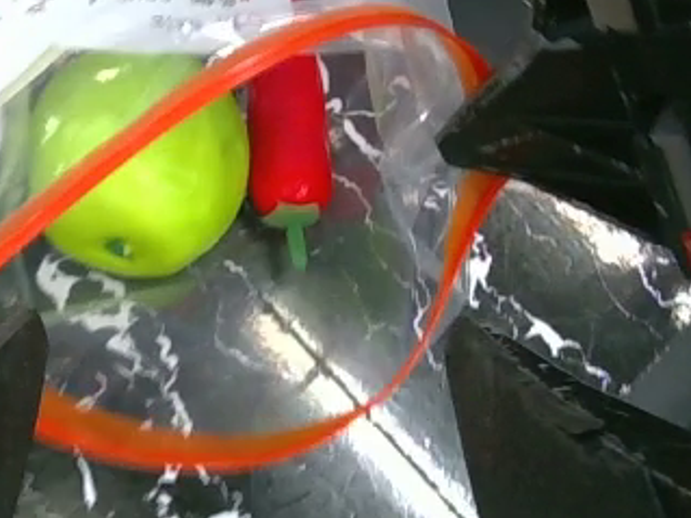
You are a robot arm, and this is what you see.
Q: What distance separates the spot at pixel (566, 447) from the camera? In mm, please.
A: about 97 mm
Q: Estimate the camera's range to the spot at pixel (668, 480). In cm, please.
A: about 8.4 cm
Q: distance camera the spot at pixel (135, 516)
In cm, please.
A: about 32.4 cm
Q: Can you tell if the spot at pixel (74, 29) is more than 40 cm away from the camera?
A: no
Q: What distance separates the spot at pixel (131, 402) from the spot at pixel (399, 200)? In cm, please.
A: about 13.8 cm
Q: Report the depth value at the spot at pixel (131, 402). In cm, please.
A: about 33.0 cm
